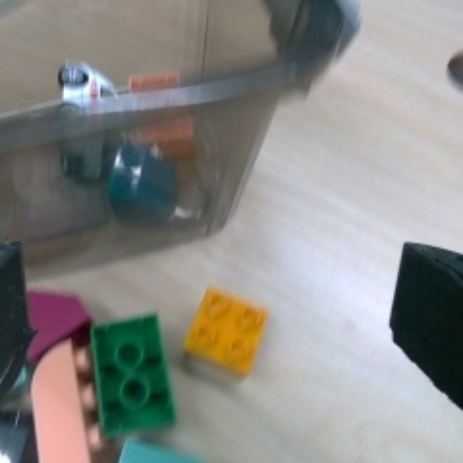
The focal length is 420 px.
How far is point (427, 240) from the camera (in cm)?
23.3
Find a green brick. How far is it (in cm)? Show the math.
Pixel: (136, 398)
Edges: (121, 322), (140, 428)
Size in the image = √((140 − 121)² + (428 − 322)²) = 108 px
Actual size ≈ 4.6 cm
Depth = focal length × actual size ÷ size in the image = 420 × 4.6 ÷ 108 = 17.9 cm
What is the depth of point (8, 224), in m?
0.17
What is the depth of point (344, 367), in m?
0.20
